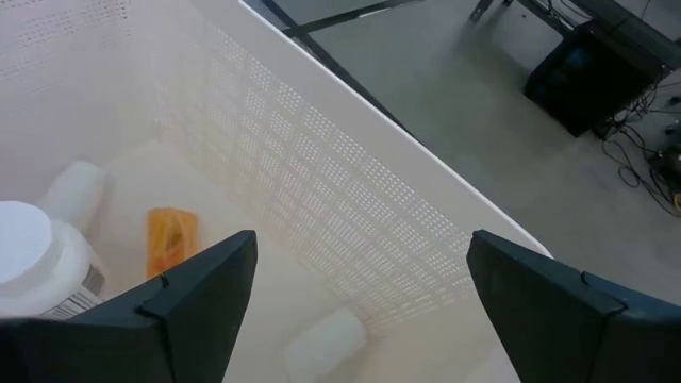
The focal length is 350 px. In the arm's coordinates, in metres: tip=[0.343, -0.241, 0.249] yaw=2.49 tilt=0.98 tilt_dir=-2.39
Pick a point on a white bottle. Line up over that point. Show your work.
White bottle: at (53, 276)
Spot straight below the gripper: (287, 359)
Gap right in the image ≈ -0.144 m
Gap up in the image ≈ 0.020 m
Image right, in the arm's axes = (cos(yaw), sin(yaw)) = (cos(2.49), sin(2.49)) = (-0.795, 0.606)
Image up, in the arm's axes = (-sin(yaw), cos(yaw)) = (-0.606, -0.795)
Move = gap right × image right + gap up × image up = -0.144 × (-0.795, 0.606) + 0.020 × (-0.606, -0.795) = (0.102, -0.103) m
New position = tip + move = (0.343, -0.241) + (0.102, -0.103) = (0.445, -0.344) m
Length of the move = √(0.102² + (-0.103)²) = 0.145 m
Lined up before moving (within 0.02 m)? 0.145 ≥ 0.02, so no
